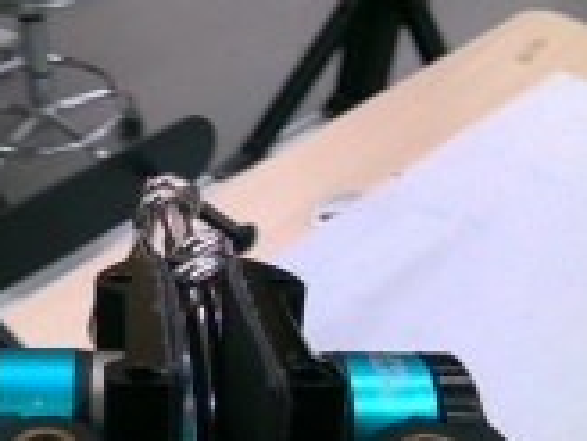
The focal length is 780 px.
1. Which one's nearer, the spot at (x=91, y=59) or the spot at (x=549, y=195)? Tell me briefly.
Going with the spot at (x=549, y=195).
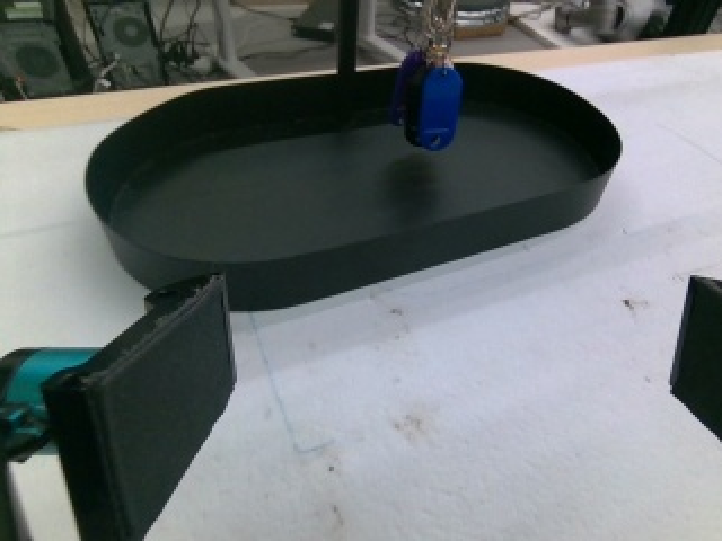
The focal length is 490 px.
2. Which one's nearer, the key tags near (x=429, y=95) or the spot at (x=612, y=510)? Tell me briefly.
Going with the spot at (x=612, y=510).
